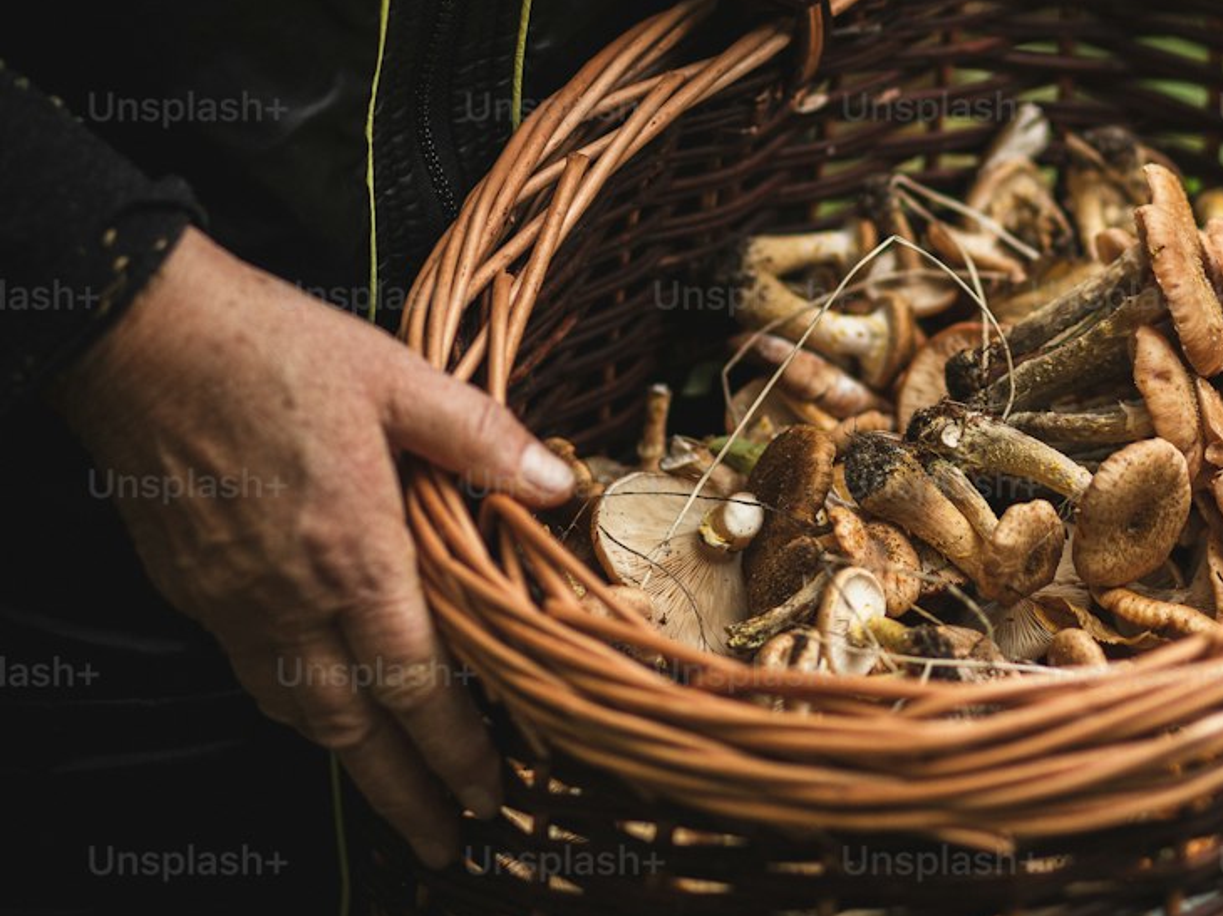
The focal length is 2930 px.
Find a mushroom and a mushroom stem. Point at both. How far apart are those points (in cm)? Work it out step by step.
Mushroom: pixel (1181, 272), depth ≈ 78.5 cm
Mushroom stem: pixel (1046, 324), depth ≈ 84.3 cm
Gap in the image plane ≈ 3.7 cm
Depth gap = 84.3 − 78.5 = 5.8 cm
Distance = √(gap in the image plane² + depth gap²) = √(3.7² + 5.8²) = 6.9 cm
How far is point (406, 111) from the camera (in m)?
0.770
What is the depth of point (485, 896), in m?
0.690
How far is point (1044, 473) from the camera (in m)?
0.793
